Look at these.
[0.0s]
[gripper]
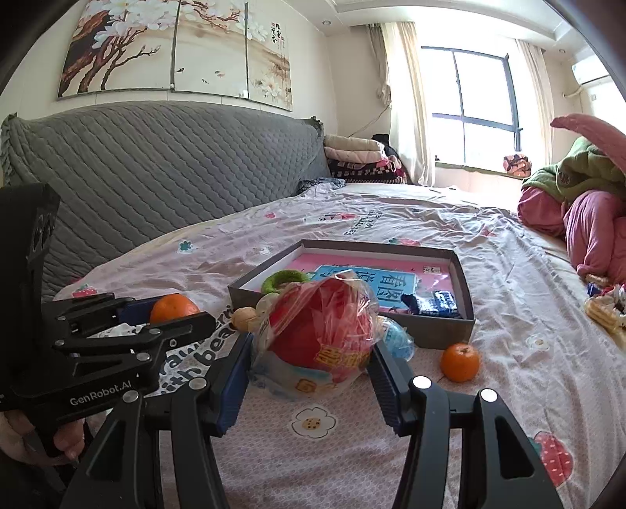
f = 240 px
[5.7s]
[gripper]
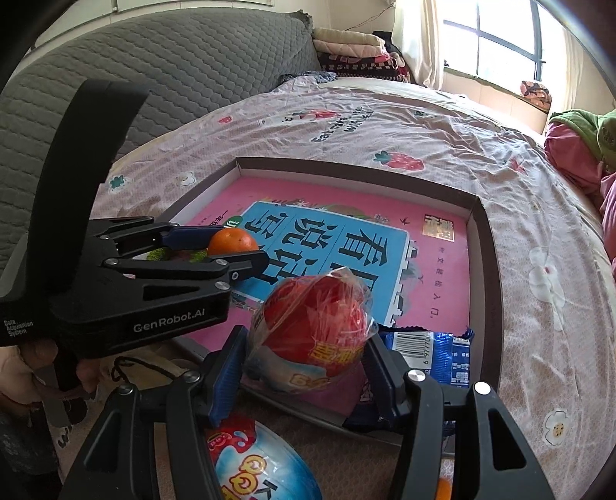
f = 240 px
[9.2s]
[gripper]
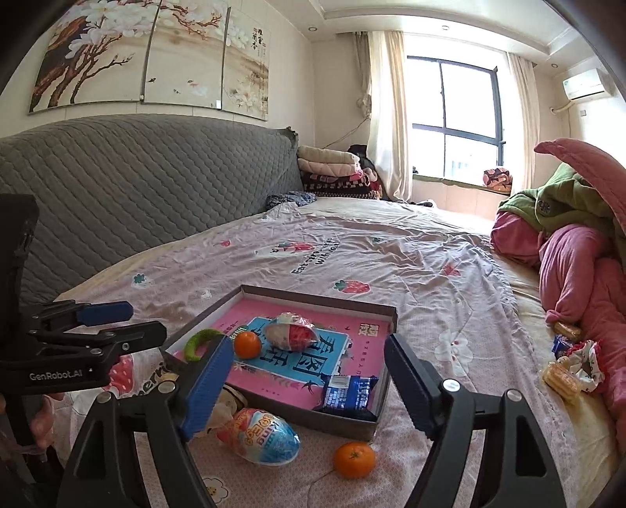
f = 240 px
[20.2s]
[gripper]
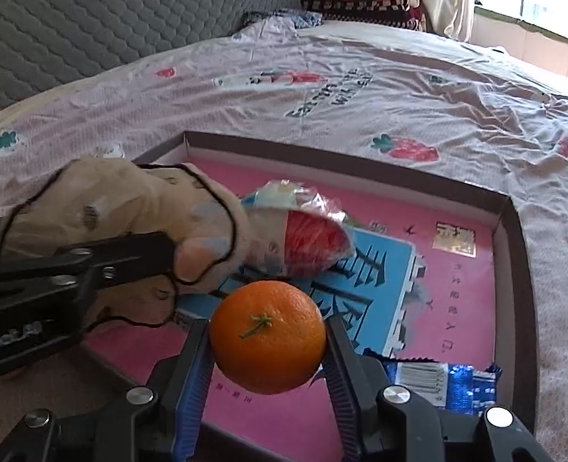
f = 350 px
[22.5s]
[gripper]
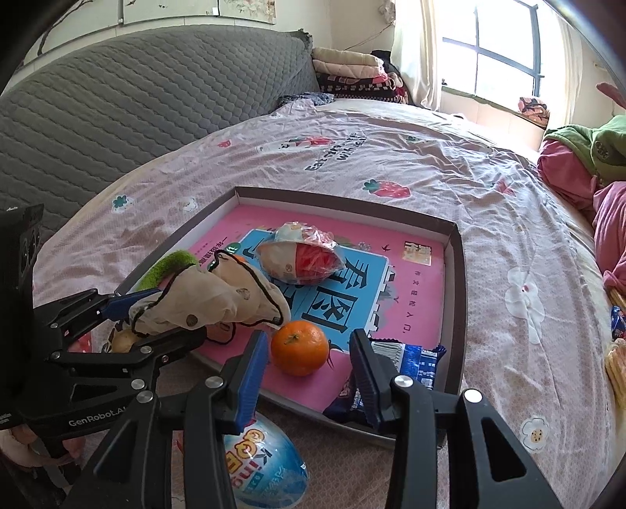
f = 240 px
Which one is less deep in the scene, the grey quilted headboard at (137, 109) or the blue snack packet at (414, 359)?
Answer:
blue snack packet
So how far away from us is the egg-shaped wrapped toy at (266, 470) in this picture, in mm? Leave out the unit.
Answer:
80
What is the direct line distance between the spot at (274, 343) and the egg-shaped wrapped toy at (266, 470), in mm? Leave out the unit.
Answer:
83
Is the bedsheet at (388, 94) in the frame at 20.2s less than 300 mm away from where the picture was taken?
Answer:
No
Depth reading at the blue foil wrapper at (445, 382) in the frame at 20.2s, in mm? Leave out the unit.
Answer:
121
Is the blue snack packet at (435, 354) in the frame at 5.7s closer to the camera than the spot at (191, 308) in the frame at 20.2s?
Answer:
Yes
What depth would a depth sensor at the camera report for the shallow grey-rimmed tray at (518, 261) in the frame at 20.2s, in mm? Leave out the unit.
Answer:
186
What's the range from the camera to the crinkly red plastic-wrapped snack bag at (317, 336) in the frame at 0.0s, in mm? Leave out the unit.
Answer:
93
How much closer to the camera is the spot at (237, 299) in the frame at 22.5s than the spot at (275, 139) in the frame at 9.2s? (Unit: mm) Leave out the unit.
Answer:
1453
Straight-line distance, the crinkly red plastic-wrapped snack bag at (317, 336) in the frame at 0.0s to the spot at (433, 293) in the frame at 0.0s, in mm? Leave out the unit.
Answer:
215
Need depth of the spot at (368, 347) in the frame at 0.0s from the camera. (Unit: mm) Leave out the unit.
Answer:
99
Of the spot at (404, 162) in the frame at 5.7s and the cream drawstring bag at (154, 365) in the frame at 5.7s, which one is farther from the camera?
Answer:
spot at (404, 162) in the frame at 5.7s
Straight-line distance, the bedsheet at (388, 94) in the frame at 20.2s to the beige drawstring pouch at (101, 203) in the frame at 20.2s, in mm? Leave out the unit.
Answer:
483
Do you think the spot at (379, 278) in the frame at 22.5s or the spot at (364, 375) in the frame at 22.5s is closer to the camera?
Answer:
spot at (364, 375) in the frame at 22.5s
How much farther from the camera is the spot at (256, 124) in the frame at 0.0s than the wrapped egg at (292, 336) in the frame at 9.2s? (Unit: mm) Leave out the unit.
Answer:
820
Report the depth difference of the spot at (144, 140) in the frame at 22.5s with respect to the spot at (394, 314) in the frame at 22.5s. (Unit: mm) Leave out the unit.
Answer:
375
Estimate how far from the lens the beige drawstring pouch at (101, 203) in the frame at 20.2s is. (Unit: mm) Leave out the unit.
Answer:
117
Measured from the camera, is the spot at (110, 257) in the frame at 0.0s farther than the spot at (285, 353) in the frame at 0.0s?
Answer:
Yes
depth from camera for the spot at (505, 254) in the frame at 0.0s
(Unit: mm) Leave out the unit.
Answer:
406
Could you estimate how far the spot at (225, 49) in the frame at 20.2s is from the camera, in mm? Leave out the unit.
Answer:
719
